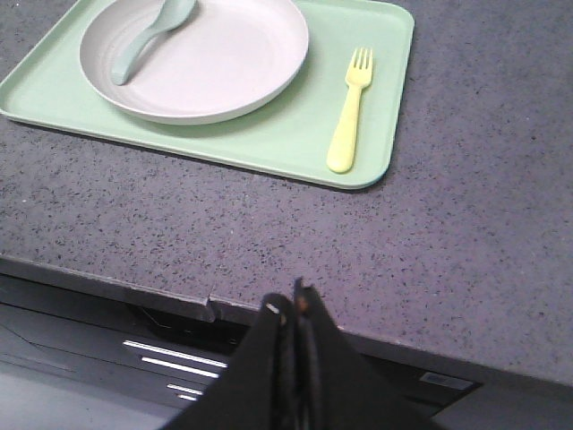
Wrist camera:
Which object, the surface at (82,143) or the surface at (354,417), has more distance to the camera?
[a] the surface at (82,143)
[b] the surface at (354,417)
a
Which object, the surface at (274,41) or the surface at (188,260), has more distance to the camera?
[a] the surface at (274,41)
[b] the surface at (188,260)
a
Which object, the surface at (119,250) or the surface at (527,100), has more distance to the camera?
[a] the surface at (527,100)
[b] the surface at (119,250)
a
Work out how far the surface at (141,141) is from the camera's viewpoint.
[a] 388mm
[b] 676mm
a
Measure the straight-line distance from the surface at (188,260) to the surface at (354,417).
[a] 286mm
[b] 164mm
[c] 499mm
a
